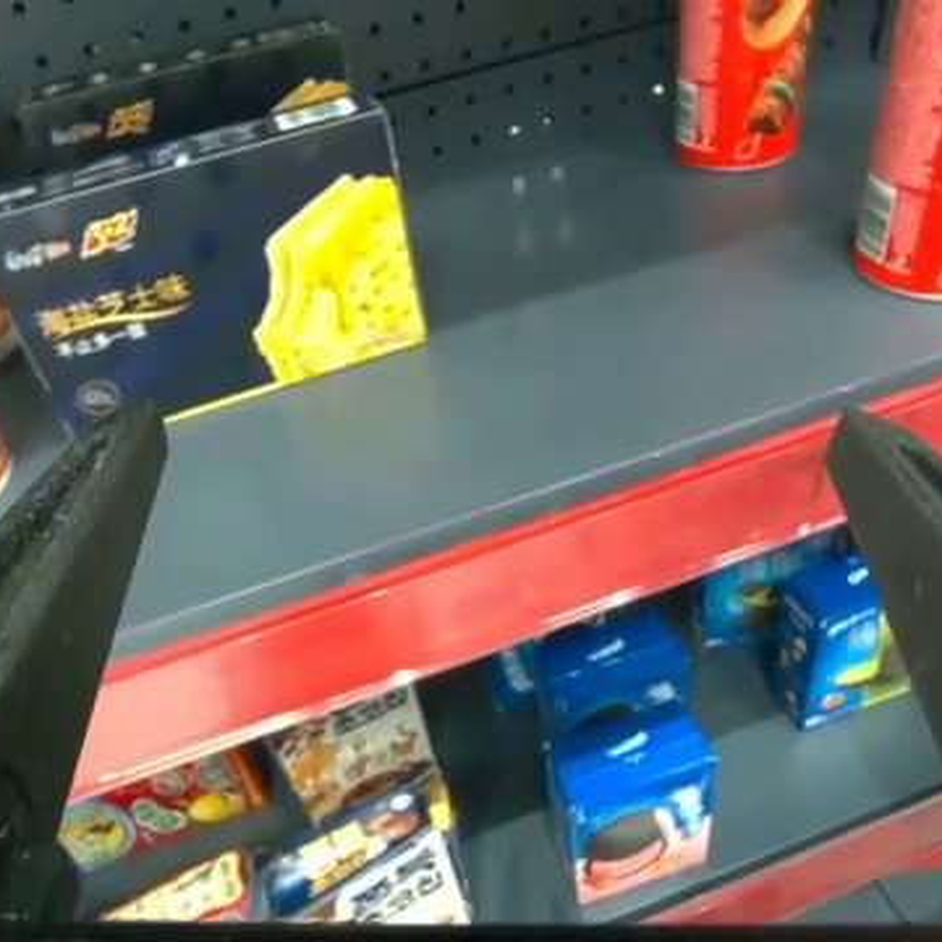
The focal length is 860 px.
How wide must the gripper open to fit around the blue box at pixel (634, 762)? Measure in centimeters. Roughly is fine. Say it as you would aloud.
Ten centimetres.

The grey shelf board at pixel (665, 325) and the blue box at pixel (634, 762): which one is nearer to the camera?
The grey shelf board.

